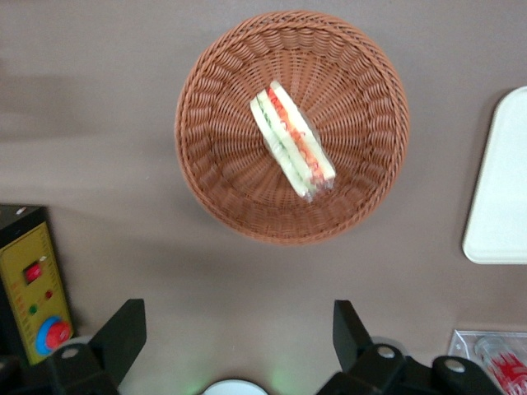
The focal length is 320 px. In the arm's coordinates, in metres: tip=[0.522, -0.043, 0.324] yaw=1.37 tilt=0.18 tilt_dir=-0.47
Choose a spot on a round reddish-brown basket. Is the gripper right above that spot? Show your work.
Round reddish-brown basket: at (335, 73)
Going straight down, the gripper lands at: (266, 165)
Error right in the picture ≈ 0.091 m
Error up in the picture ≈ 0.121 m
Picture right, in the arm's axes = (cos(yaw), sin(yaw)) = (cos(1.37), sin(1.37)) = (0.199, 0.980)
Picture up, in the arm's axes = (-sin(yaw), cos(yaw)) = (-0.980, 0.199)
Move = error right × picture right + error up × picture up = 0.091 × (0.199, 0.980) + 0.121 × (-0.980, 0.199) = (-0.100, 0.113) m
Goal = tip + move = (0.522, -0.043) + (-0.100, 0.113) = (0.422, 0.070) m
Distance to move = √((-0.100)² + 0.113²) = 0.151 m
Lined up (within 0.02 m)? 0.151 ≥ 0.02, so no
